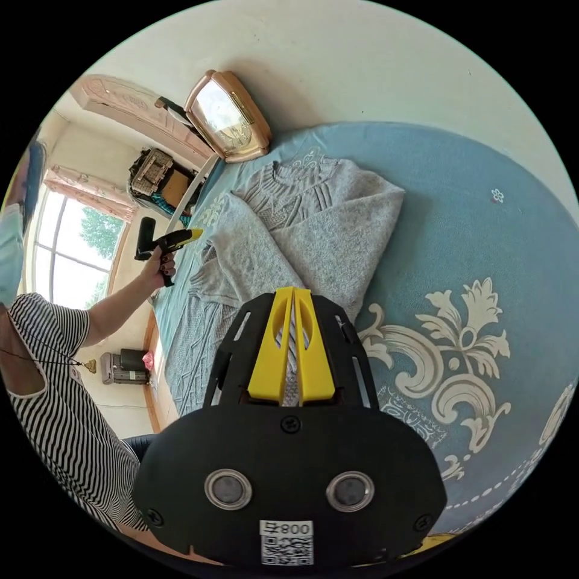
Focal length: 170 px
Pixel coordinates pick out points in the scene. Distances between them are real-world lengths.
The distance separating the spot at (222, 272) and the spot at (254, 309) is roughly 305 mm.
The camera is separated from the spot at (418, 324) by 150 mm.
The range from the camera to the spot at (292, 144) is 367 mm.
The z-distance from the camera to the spot at (224, 215) is 442 mm.
Measured point to point, the spot at (418, 324) and the spot at (397, 382) are 66 mm apart.
Looking at the spot at (397, 382) and the spot at (222, 272), the one further back is the spot at (222, 272).
Relative to the camera, the spot at (254, 309) sits at a depth of 96 mm.
